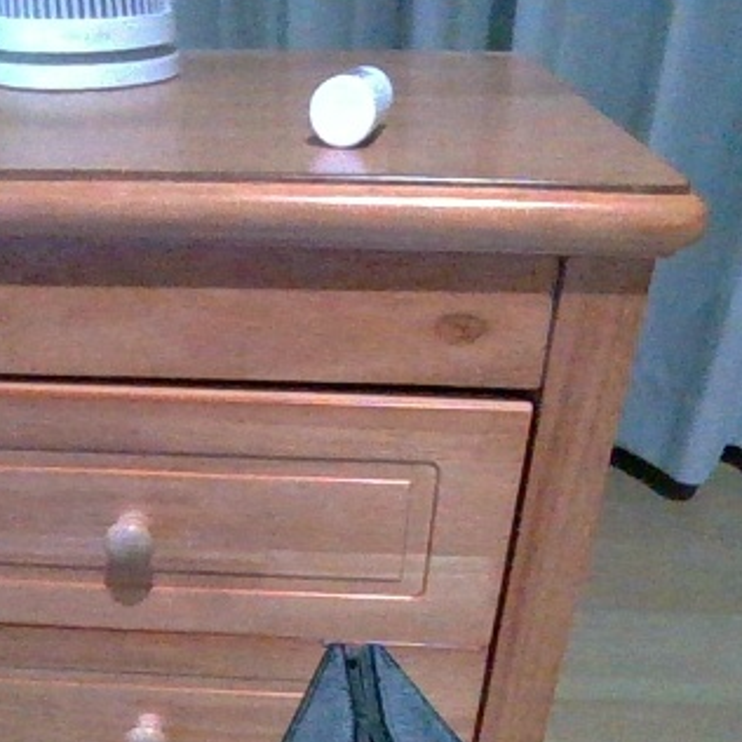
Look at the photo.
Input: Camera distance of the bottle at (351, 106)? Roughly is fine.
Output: The camera sees the bottle at (351, 106) at a depth of 0.41 meters.
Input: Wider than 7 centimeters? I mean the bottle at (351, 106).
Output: No
